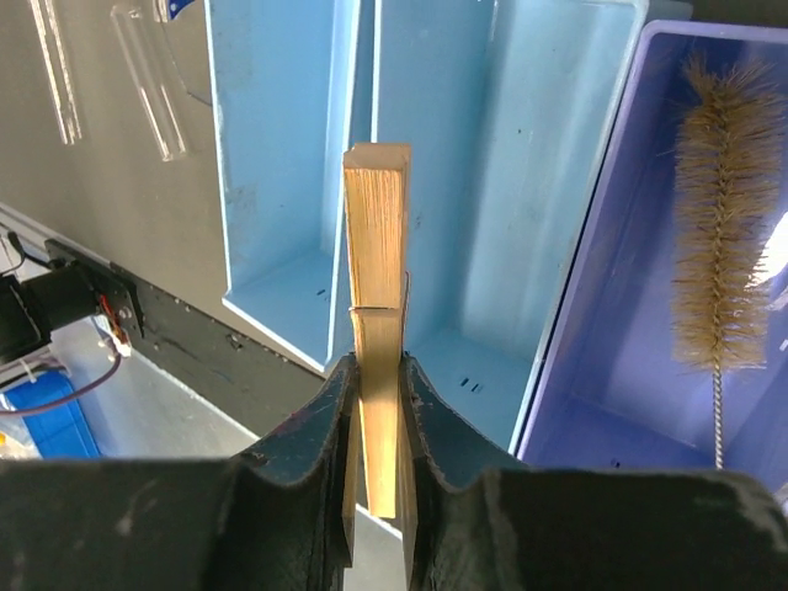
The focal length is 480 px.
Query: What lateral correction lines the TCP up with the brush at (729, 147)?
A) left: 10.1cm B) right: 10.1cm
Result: B
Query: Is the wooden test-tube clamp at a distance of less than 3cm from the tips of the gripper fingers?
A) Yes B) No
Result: B
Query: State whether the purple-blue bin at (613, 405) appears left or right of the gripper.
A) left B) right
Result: B
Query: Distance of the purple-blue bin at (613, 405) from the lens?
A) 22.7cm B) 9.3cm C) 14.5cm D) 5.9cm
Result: A
